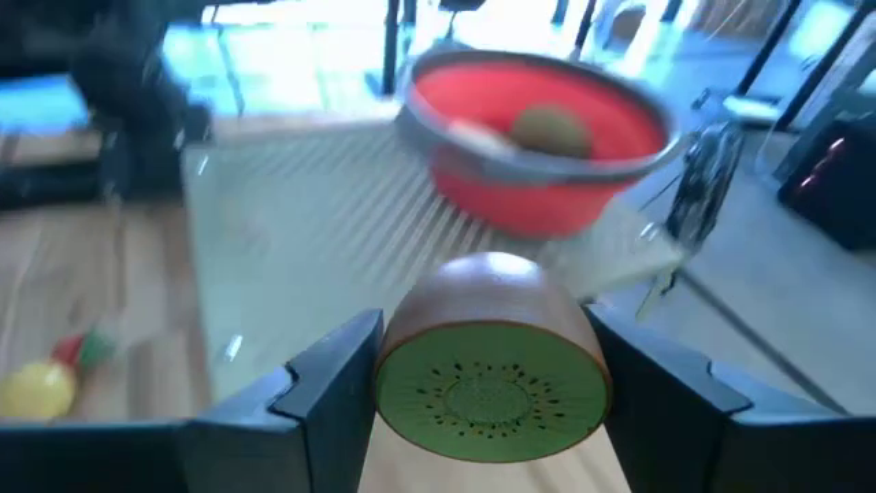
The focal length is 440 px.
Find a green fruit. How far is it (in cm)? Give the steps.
Pixel: (549, 132)
Opposite edges: (513, 122), (590, 136)
Apparent size = sqrt((590 - 513)^2 + (136 - 122)^2) = 78 px
True size ≈ 6.1 cm
Depth = focal length * true size / apparent size = 440 * 6.1 / 78 = 34.4 cm
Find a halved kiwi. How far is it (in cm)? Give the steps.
Pixel: (494, 396)
Opposite edges: (381, 358), (601, 358)
Apparent size = 601 - 381 = 220 px
True size ≈ 4.0 cm
Depth = focal length * true size / apparent size = 440 * 4.0 / 220 = 8.0 cm
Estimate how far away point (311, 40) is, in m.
3.181
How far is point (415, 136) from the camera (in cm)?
24.9
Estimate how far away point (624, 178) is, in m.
0.254
